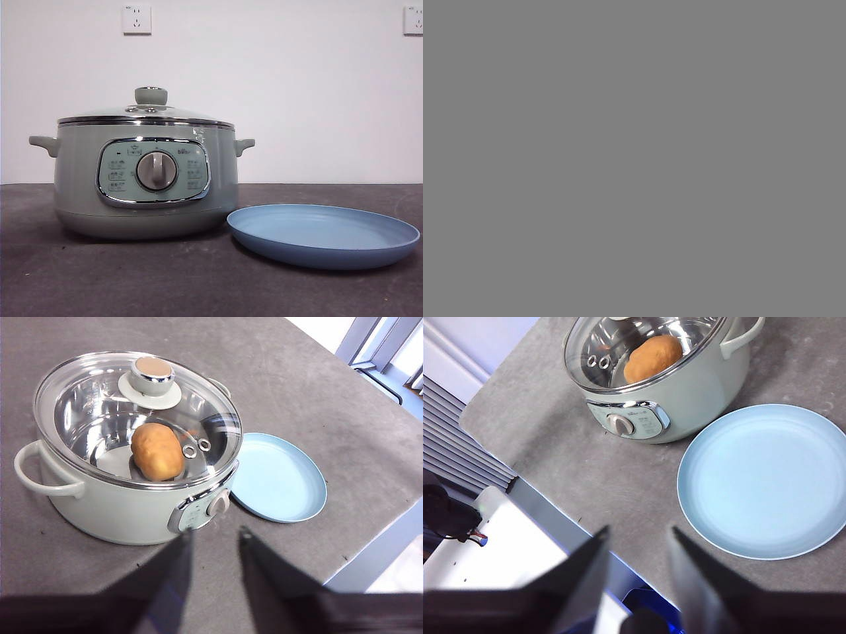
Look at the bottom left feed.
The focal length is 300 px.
**Determine the displacement, expressed in the gripper frame, that brings the fingertips to the lid seen at (143, 403). Roughly is fine. Reply in plain English.**
8 cm left, 3 cm up and 22 cm forward, relative to the hand.

**Straight-line distance, gripper fingertips to the plate seen at (280, 478)? Roughly is fine. Tell me briefly.**
Around 43 cm, I'd say.

**In the photo, does the steamer seen at (126, 507) appear to the left of the hand?**
Yes.

